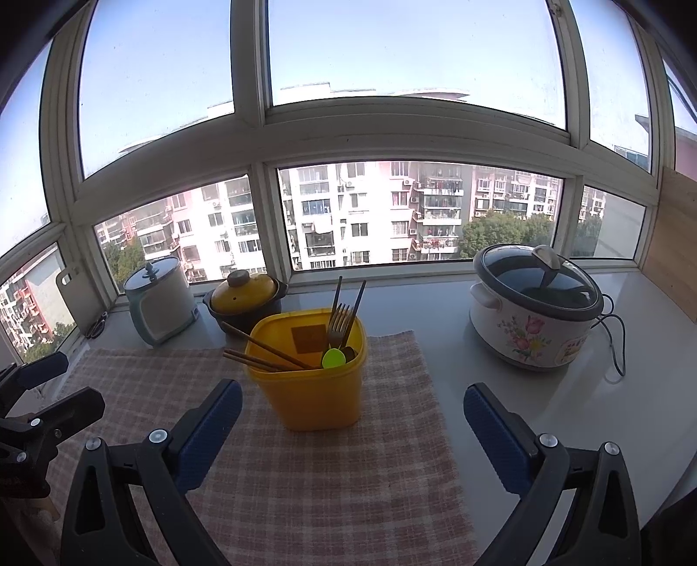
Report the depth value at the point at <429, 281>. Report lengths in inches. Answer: About 27.1in from the camera.
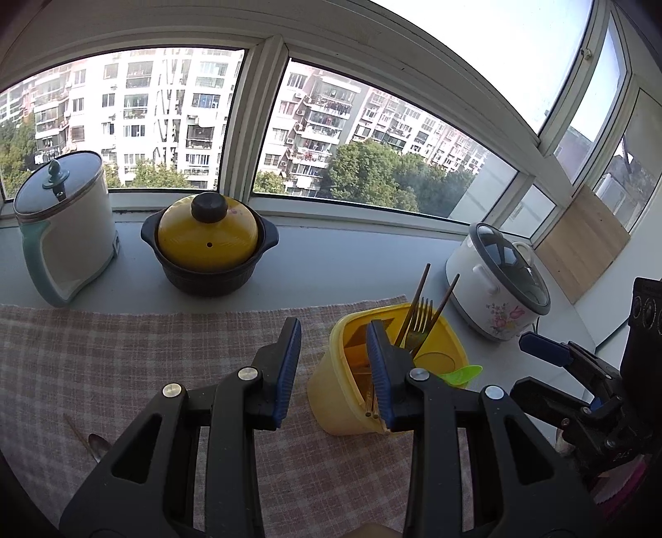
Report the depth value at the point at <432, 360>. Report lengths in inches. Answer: About 10.2in from the camera.
